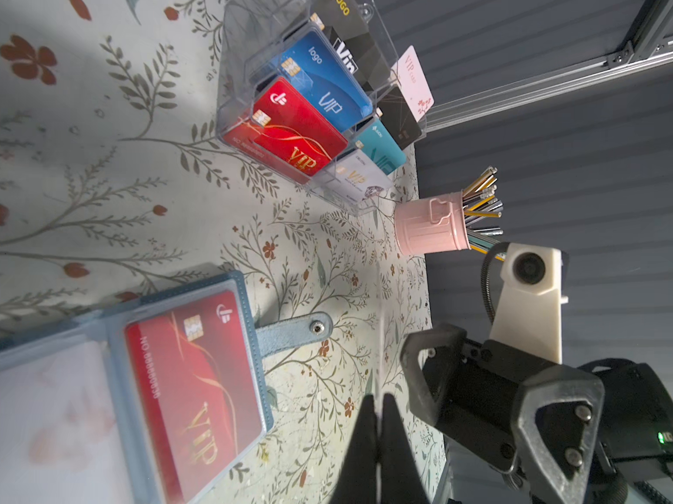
how long is the red card at [189, 353] actually, not in the image
Give it in centimeters. 8.7 cm
How wide is the red card at [189, 353] where the fingers would close on it (centimeters)? 5.8 cm
Measure the straight-line distance from the red card at [189, 353] to the white card at [406, 68]. Give it in centimeters. 27.4 cm
Find the distance between the card rack at [256, 3] and the camera. Give it in centimeters. 24.3 cm
